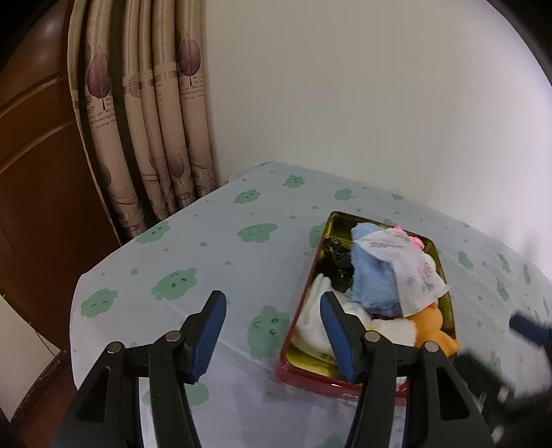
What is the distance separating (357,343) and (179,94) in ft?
2.47

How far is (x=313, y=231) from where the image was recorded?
1.155 feet

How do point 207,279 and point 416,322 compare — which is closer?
point 416,322

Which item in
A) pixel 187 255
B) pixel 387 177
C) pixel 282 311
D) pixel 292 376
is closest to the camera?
pixel 292 376

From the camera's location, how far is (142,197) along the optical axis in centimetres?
58.8

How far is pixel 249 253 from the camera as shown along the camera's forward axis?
304mm

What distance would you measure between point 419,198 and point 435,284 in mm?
365

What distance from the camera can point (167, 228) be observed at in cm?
34.0

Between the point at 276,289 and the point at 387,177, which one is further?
the point at 387,177

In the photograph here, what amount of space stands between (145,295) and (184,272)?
0.210 feet

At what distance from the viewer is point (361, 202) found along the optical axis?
42.5 centimetres

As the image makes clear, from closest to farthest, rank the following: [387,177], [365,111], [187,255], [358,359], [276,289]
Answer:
[358,359] < [276,289] < [187,255] < [365,111] < [387,177]

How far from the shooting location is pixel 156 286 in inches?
9.57

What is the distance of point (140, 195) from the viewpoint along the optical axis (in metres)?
0.58

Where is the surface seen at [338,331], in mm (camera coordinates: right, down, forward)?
(29, 42, 84)

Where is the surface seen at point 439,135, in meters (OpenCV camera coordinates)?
(0.371, -0.227, 0.319)

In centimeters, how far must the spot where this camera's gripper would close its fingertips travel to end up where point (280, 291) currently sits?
12.9

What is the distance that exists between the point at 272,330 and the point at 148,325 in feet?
0.47

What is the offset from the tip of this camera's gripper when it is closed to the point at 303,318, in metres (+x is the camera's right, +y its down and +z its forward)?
(0.028, 0.037, 0.048)

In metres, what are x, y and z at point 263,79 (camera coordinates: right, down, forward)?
(-0.025, -0.440, 0.468)

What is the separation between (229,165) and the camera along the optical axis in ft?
2.37

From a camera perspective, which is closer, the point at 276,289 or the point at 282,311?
the point at 282,311

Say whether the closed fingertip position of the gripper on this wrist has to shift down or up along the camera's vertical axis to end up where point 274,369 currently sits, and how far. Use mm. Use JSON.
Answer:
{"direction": "down", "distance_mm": 91}

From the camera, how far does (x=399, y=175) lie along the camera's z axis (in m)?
0.43

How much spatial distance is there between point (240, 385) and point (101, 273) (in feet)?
0.87

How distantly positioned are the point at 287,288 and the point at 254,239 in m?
0.10

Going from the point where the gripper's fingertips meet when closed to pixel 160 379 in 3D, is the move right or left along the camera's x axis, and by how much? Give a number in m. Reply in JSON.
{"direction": "left", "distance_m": 0.035}
